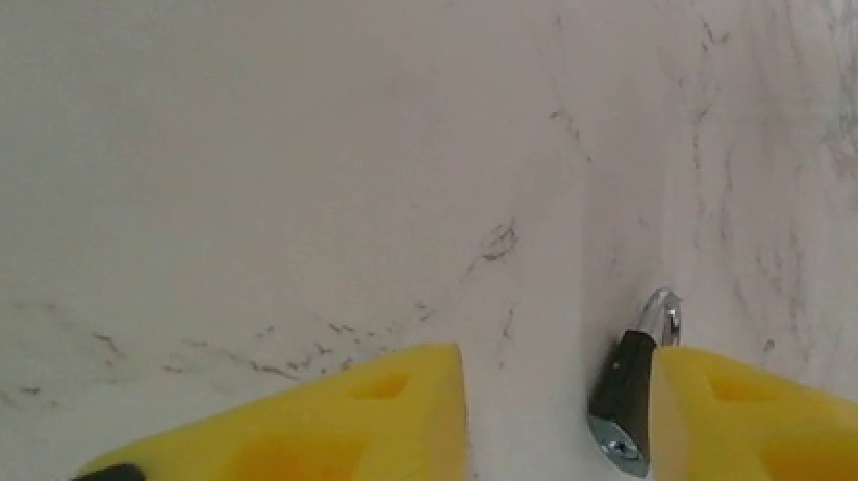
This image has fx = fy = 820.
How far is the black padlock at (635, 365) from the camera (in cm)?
23.0
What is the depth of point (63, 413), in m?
0.101
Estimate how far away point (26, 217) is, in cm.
9.6
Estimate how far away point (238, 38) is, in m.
0.121
